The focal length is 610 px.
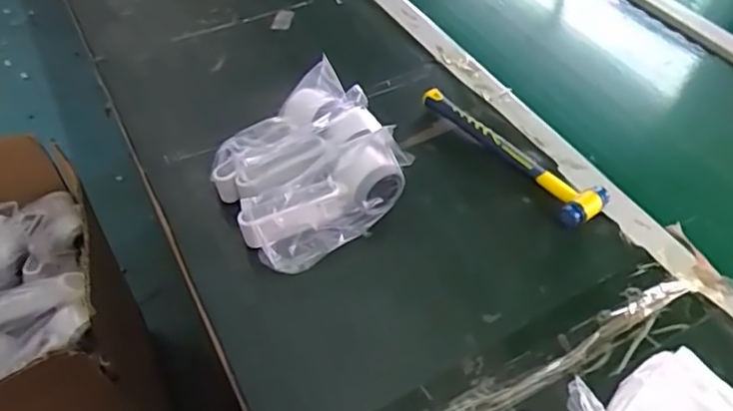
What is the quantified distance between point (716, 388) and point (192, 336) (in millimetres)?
1219

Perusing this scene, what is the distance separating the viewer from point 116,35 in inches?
34.14

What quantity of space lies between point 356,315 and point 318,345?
45mm

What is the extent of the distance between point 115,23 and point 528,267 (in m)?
0.685

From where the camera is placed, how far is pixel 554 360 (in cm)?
52.3

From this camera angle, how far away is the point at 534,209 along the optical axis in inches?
24.88

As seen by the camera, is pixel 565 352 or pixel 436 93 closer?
pixel 565 352

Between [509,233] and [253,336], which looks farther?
[509,233]

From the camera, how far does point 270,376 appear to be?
1.716 feet

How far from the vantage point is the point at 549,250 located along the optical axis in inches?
23.64

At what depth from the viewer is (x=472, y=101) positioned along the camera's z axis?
752 mm

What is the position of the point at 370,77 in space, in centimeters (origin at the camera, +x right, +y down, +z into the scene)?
(0.6, -16.7, 79.1)

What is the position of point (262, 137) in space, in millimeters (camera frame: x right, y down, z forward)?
(-110, -72, 642)

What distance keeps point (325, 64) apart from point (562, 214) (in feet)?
0.977

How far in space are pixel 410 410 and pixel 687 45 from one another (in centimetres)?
69.7

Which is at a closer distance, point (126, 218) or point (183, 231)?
point (183, 231)

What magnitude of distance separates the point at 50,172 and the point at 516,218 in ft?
2.502

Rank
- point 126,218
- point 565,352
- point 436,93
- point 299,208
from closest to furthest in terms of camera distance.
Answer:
point 565,352 → point 299,208 → point 436,93 → point 126,218

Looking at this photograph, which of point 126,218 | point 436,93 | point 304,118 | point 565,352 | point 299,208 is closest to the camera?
point 565,352

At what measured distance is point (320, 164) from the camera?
611 mm

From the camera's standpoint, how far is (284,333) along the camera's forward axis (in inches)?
21.66

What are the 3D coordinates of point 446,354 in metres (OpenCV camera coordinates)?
(0.071, 0.131, 0.534)

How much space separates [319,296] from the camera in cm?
57.8
